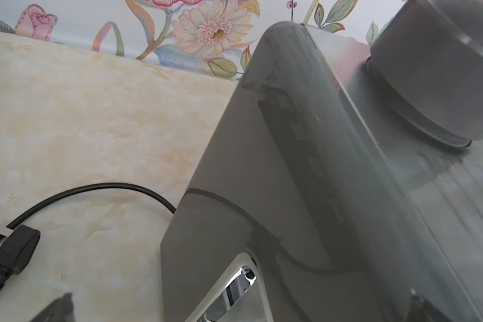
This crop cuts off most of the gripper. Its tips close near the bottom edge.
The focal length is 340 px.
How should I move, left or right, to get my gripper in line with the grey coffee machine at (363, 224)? Right.
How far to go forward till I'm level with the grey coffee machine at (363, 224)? 2.4 centimetres.
